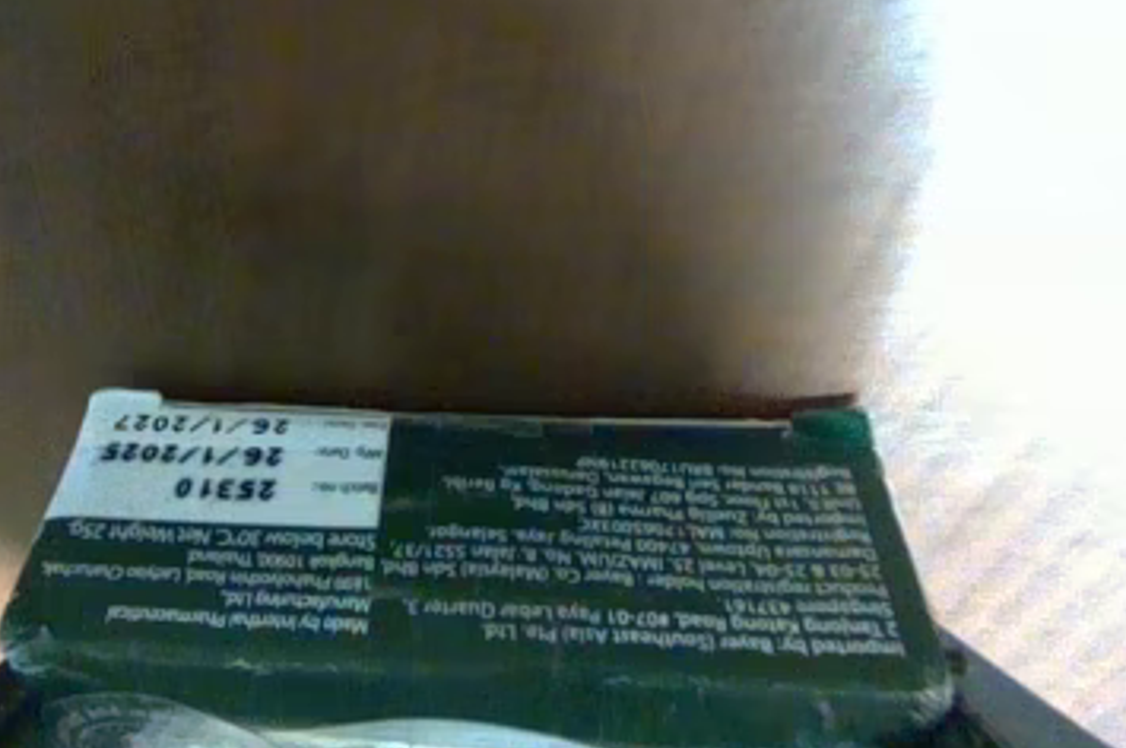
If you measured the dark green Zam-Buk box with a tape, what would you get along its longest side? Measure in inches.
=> 2.4
